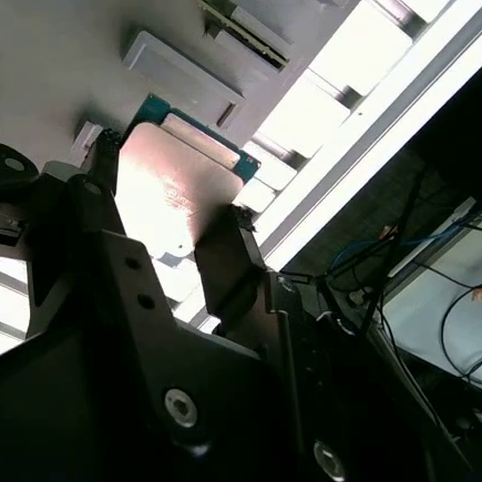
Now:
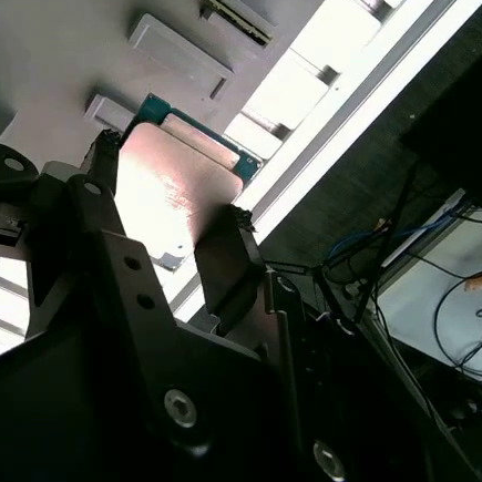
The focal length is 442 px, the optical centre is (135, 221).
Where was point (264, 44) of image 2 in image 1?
[280, 67]
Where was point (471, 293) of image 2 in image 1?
[479, 302]
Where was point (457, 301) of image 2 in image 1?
[464, 311]
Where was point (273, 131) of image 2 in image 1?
[286, 158]
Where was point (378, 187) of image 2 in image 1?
[383, 194]
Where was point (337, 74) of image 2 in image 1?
[361, 97]
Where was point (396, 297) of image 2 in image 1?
[401, 306]
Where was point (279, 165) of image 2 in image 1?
[294, 196]
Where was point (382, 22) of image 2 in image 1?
[414, 39]
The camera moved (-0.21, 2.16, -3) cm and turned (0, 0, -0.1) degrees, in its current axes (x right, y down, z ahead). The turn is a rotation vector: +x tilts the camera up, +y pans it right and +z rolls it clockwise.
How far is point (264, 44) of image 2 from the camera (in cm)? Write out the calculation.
Same point in image 1: (280, 67)
Lens distortion: small
Corrected for the turn = (280, 67) rotated by (0, 0, 0.1) degrees = (280, 67)
Parallax in y = 67 - 44 = 23 px
Pixels from centre = 67 - 221 = -154 px
Depth = (focal length · move down - pixels from centre · move ahead) / parallax = (442 · 2.16 - (-154) · (-3)) / 23 = (954.72 - 462) / 23 = 492.72 / 23 = 21.4 cm
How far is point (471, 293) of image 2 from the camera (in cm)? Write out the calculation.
Same point in image 1: (479, 302)
Lens distortion: too large to triangulate
Depth ≈ 121.8 cm
